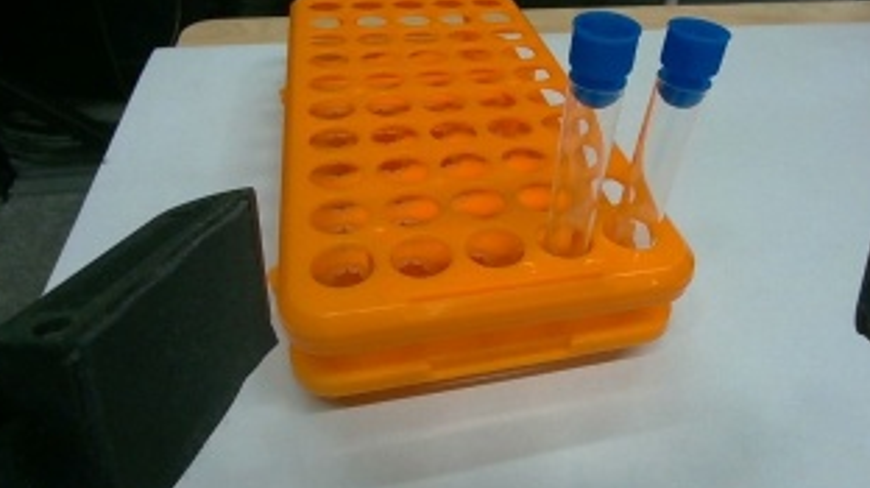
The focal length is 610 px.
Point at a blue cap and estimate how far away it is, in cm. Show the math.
Location: (690, 54)
Opposite edges: (674, 105), (702, 21)
Apparent size = sqrt((702 - 674)^2 + (105 - 21)^2) = 89 px
Physical size: about 2.3 cm
Distance from the camera = focal length * physical size / apparent size = 610 * 2.3 / 89 = 15.8 cm
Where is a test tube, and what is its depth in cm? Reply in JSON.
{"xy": [606, 34], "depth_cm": 14.0}
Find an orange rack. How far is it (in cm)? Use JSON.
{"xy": [428, 296], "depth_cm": 16.9}
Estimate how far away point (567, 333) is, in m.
0.191
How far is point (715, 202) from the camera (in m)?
0.292
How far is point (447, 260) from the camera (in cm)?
18.2
